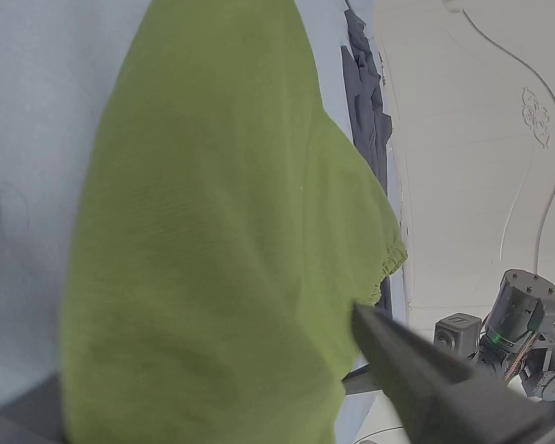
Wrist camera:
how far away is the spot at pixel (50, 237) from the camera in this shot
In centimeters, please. 6.1 cm
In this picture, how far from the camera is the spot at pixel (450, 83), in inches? 30.4 in
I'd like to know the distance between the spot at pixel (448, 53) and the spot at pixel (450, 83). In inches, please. 5.8 in
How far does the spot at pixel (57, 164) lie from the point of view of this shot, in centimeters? 6.2 cm
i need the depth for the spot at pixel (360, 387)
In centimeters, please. 22.2 cm
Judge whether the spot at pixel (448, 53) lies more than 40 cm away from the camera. yes
